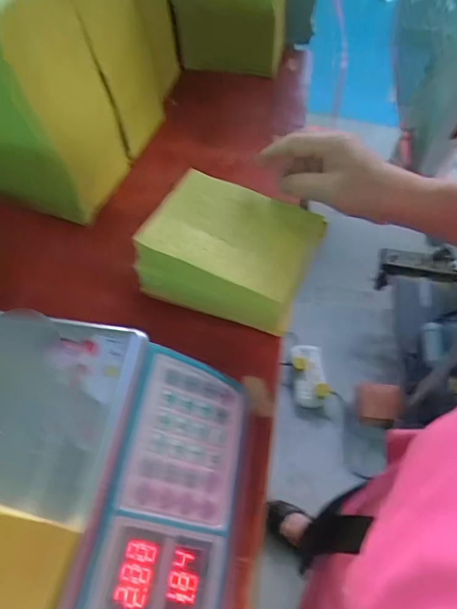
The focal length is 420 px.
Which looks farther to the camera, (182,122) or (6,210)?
(182,122)

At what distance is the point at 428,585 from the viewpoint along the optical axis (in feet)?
0.617

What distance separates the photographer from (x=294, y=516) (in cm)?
110.9

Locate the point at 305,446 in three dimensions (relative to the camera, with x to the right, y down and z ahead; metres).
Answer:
(0.235, 0.432, 1.270)

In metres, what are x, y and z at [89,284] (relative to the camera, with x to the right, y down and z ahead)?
(-0.155, -0.022, 0.468)

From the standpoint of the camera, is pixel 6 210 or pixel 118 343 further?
pixel 6 210

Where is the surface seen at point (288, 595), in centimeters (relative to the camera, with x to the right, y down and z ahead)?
(15.1, 72.7, 104.4)

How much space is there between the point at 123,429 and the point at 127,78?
486 millimetres

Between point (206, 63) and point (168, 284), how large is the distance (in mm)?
569

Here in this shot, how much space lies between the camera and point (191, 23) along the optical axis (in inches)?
27.35

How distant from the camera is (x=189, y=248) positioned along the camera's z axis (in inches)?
15.30

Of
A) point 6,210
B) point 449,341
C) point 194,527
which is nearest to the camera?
point 194,527

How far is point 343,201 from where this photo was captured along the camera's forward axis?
0.362m

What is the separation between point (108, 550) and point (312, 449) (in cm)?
108.6

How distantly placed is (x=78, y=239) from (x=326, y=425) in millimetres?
1033

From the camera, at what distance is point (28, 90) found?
45.9 cm

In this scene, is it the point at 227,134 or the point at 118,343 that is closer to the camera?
the point at 118,343

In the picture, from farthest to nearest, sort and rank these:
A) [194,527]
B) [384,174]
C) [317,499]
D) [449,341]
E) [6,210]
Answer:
[317,499], [449,341], [6,210], [384,174], [194,527]

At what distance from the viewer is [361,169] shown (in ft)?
1.159

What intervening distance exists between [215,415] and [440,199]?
26.3 cm

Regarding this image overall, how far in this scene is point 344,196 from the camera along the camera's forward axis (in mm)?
359

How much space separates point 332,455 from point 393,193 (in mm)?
1081

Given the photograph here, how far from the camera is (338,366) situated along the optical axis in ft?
4.504
